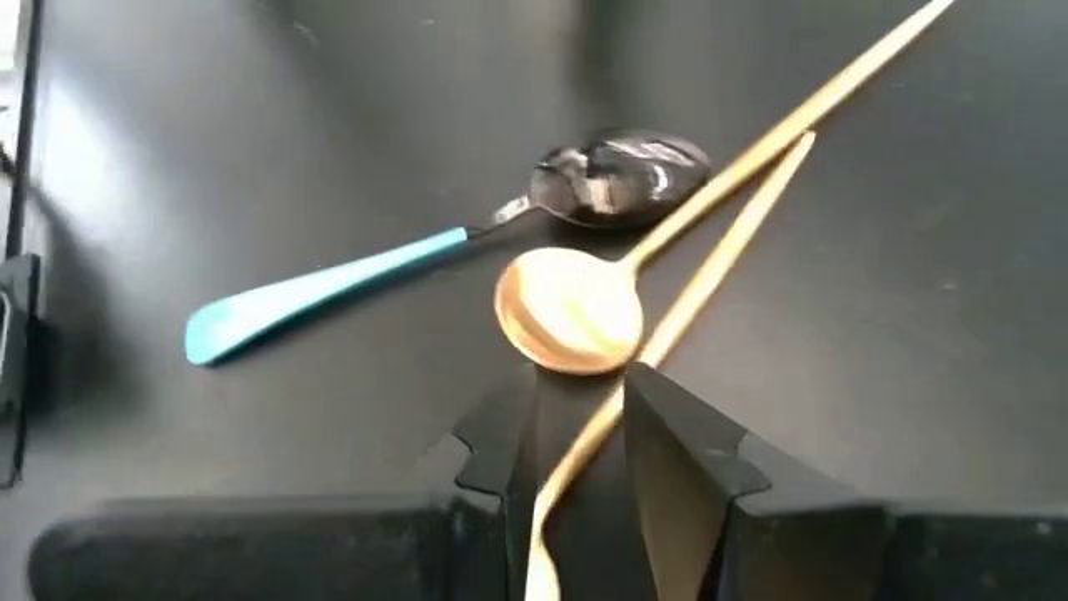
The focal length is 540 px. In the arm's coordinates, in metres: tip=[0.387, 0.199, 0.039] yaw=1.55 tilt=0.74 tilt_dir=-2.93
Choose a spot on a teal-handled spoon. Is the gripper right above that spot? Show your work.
Teal-handled spoon: pixel (327, 292)
Spot straight below the gripper: (601, 418)
Gap right in the picture ≈ -0.082 m
Gap up in the picture ≈ 0.038 m
Picture right, in the arm's axes = (cos(yaw), sin(yaw)) = (cos(1.55), sin(1.55)) = (0.021, 1.000)
Picture up, in the arm's axes = (-sin(yaw), cos(yaw)) = (-1.000, 0.021)
Move = gap right * picture right + gap up * picture up = -0.082 * (0.021, 1.000) + 0.038 * (-1.000, 0.021) = (-0.040, -0.081) m
Target = tip + move = (0.387, 0.199) + (-0.040, -0.081) = (0.347, 0.118) m
Distance to move = sqrt((-0.040)^2 + (-0.081)^2) = 0.090 m
Lined up (within 0.02 m)? 0.090 >= 0.02, so no
